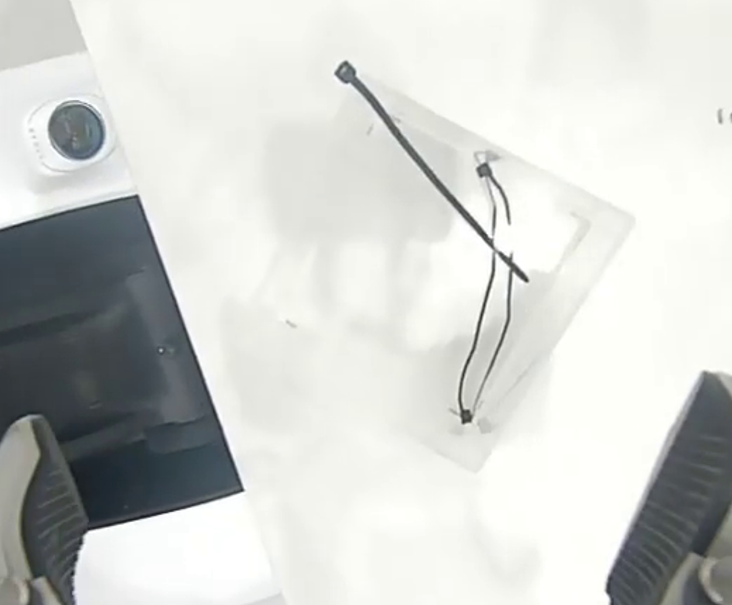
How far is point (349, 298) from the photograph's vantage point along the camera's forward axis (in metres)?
0.240

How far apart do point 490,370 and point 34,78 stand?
55.1 centimetres

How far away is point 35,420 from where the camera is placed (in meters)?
0.108

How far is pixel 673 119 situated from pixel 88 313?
1.958 ft

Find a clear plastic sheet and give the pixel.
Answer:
(578, 233)

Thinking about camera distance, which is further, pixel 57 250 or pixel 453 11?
pixel 57 250

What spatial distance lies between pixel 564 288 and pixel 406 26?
107 millimetres

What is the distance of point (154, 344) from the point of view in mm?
680

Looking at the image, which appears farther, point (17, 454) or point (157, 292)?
point (157, 292)

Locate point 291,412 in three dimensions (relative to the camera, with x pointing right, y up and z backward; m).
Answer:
(-0.030, -0.046, -0.248)

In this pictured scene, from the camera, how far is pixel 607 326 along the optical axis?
0.753 ft

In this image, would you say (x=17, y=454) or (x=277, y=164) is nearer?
(x=17, y=454)

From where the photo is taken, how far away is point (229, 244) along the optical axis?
0.244 meters

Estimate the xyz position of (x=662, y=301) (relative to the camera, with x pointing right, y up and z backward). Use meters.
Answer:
(0.105, -0.001, -0.226)

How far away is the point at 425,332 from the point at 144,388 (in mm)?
520

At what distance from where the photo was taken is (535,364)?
0.769 feet

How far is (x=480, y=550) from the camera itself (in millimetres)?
245

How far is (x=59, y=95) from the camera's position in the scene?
580 millimetres
